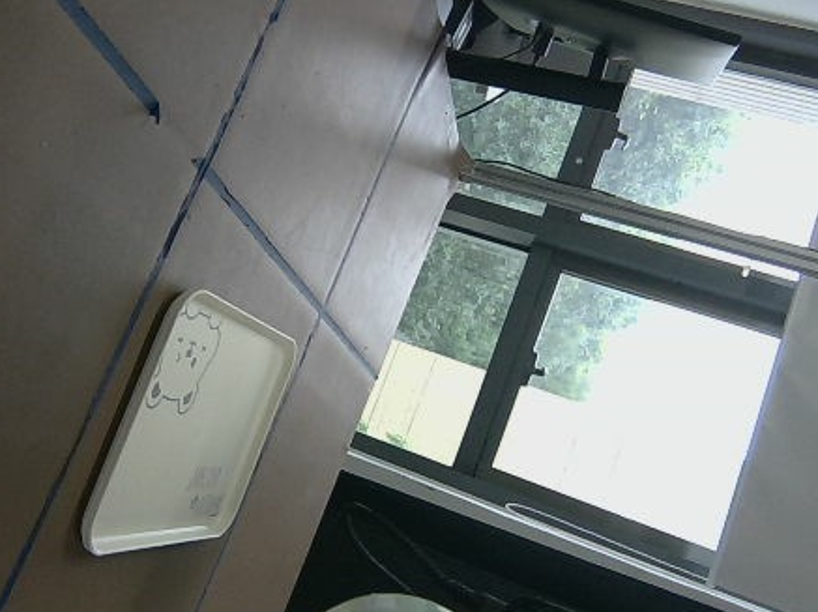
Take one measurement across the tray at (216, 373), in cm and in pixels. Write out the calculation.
Real size: about 22.2 cm
Opposite edges: (147, 546), (241, 312)
Size in the image = sqrt((241 - 147)^2 + (546 - 312)^2) = 252 px
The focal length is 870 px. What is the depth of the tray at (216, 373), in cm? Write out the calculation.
Depth = focal length * real size / size in the image = 870 * 22.2 / 252 = 76.6 cm
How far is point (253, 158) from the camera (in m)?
0.723
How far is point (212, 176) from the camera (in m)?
0.668
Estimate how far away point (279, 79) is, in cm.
72.7
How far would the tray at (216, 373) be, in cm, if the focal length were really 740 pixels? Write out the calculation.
Depth = focal length * real size / size in the image = 740 * 22.2 / 252 = 65.2 cm
